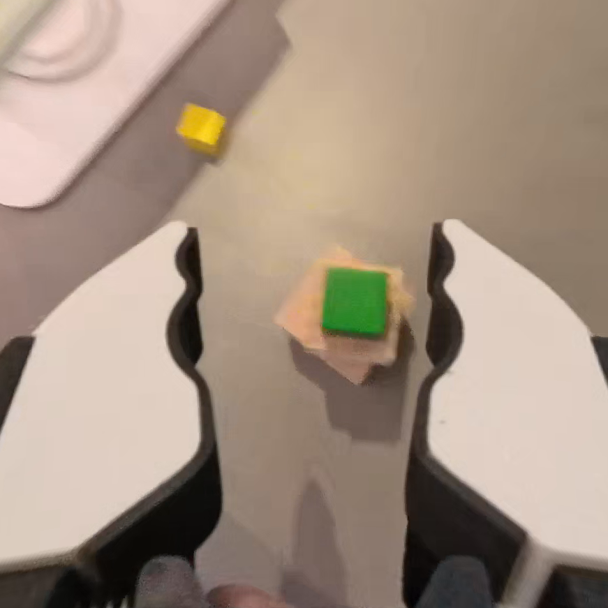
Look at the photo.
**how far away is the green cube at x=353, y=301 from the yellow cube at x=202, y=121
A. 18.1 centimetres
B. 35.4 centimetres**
A

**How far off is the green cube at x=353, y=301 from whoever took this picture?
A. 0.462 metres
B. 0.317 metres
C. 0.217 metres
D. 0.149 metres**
C

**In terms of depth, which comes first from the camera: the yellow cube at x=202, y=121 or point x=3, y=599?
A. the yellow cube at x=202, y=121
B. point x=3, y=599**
B

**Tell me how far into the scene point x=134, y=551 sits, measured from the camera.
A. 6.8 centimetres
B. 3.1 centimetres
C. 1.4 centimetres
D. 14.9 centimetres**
A

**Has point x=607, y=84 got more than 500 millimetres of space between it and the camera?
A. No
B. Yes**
A

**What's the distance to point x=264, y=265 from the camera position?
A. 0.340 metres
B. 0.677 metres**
A

